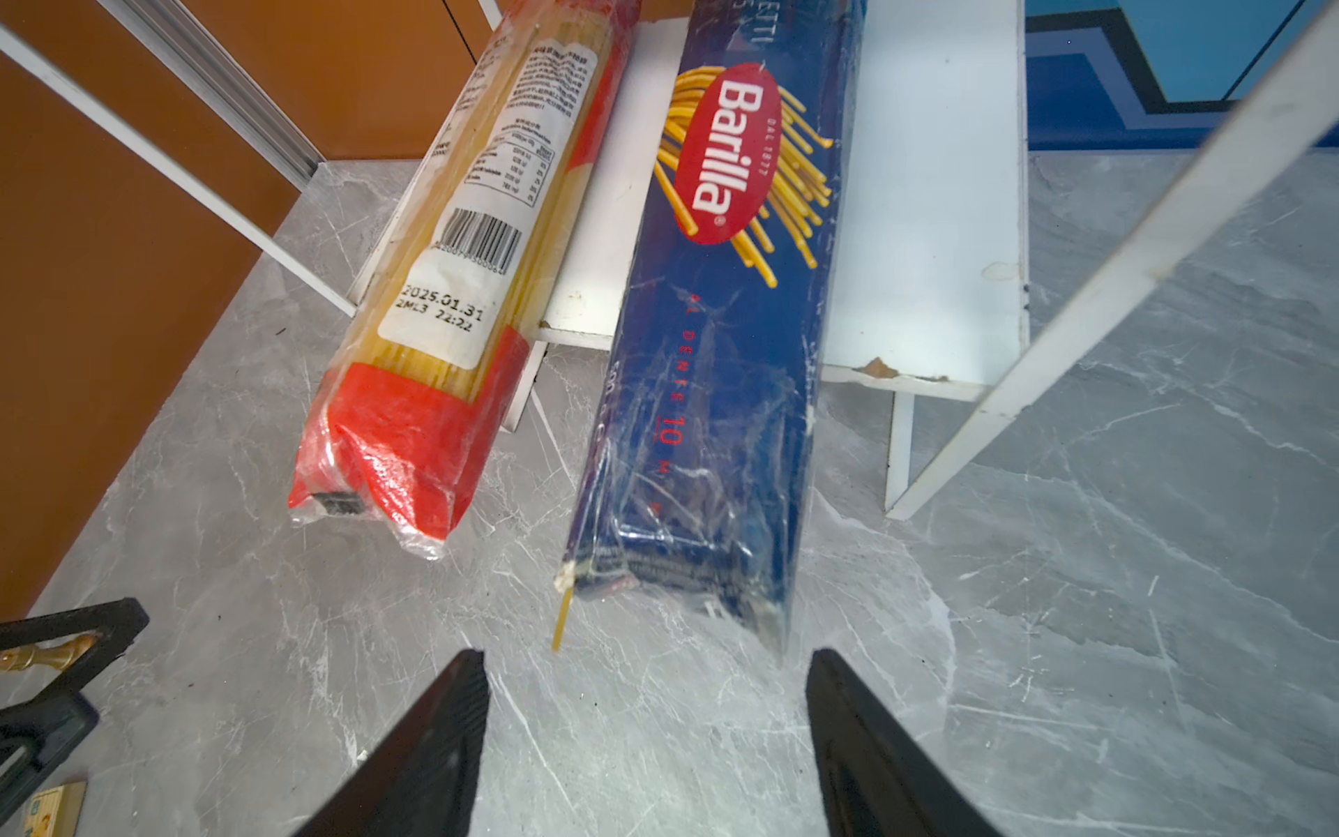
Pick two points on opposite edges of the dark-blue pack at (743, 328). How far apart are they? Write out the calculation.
Actual size ≈ 5.8 cm
Opposite edges: (619, 312), (821, 339)
Apparent size = √((821 - 619)² + (339 - 312)²) = 204 px
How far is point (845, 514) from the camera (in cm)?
29.5
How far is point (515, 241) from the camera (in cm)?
18.4
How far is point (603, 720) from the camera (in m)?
0.281
